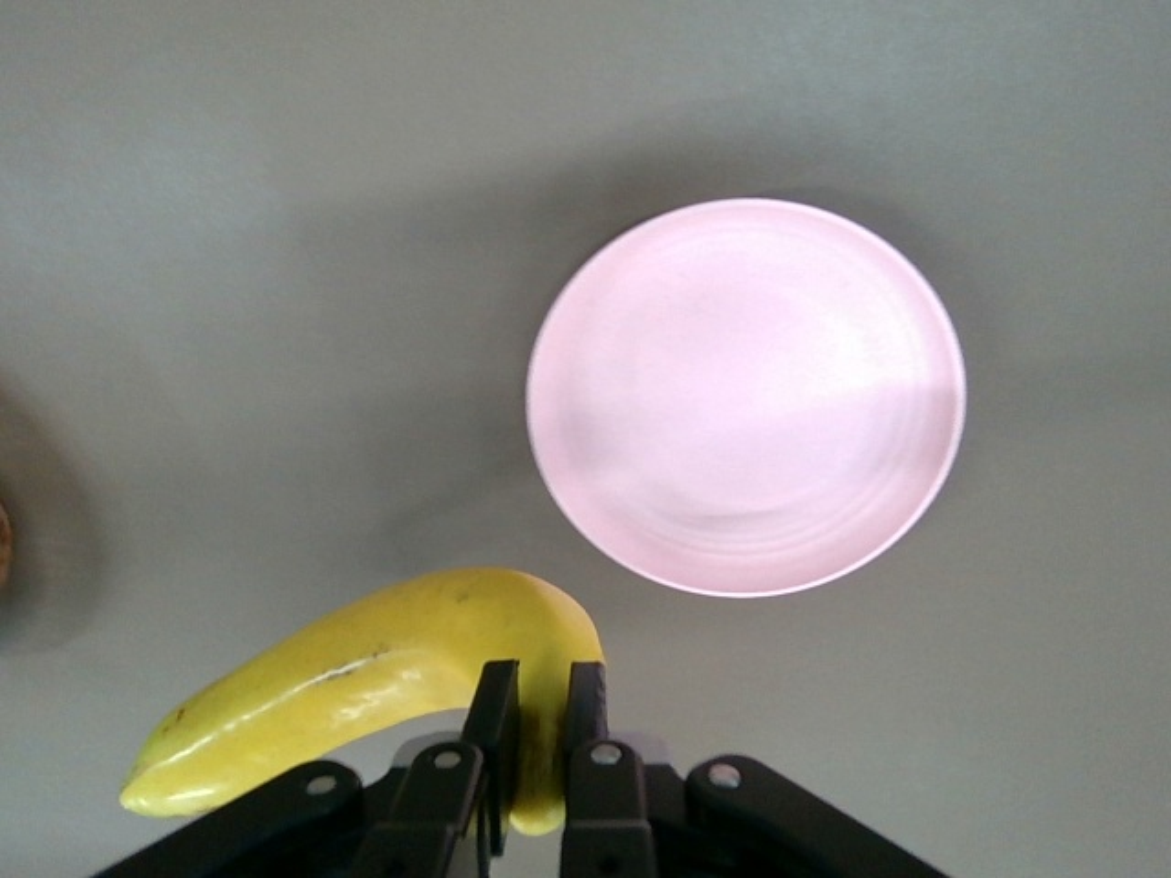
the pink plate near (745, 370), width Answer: 19.9 centimeters
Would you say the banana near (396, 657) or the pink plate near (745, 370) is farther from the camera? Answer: The pink plate
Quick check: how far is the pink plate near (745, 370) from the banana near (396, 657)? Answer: 21.9 centimeters
